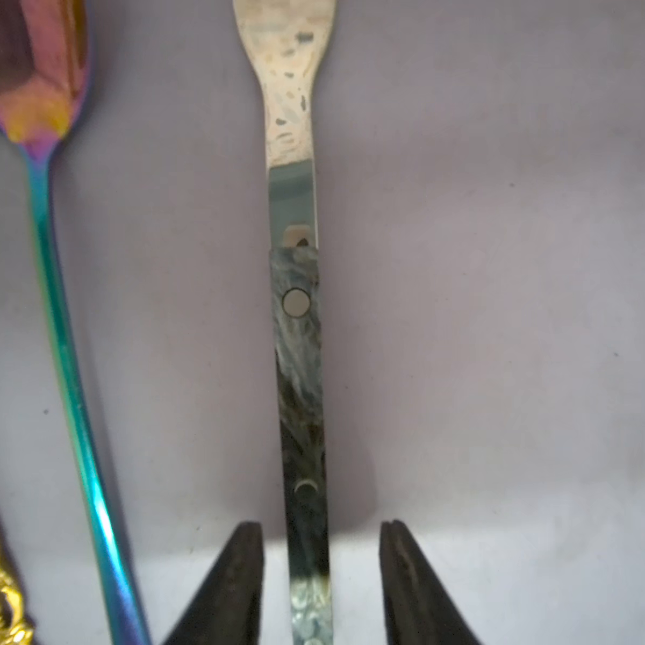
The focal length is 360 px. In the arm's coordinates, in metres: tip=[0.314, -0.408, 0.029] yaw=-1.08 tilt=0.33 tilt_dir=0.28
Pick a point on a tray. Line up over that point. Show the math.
Tray: at (542, 279)
Going straight down, the gripper lands at: (325, 534)
Offset right in the image: about 0.058 m
Offset up in the image: about 0.063 m
Image right, in the arm's axes = (cos(yaw), sin(yaw)) = (cos(-1.08), sin(-1.08)) = (0.471, -0.882)
Image up, in the arm's axes = (-sin(yaw), cos(yaw)) = (0.882, 0.471)
Move = offset right * image right + offset up * image up = 0.058 * (0.471, -0.882) + 0.063 * (0.882, 0.471) = (0.083, -0.021) m
New position = tip + move = (0.314, -0.408) + (0.083, -0.021) = (0.397, -0.429) m
Length of the move = sqrt(0.083^2 + (-0.021)^2) = 0.086 m
Lined up already (within 0.02 m)? 0.086 >= 0.02, so no
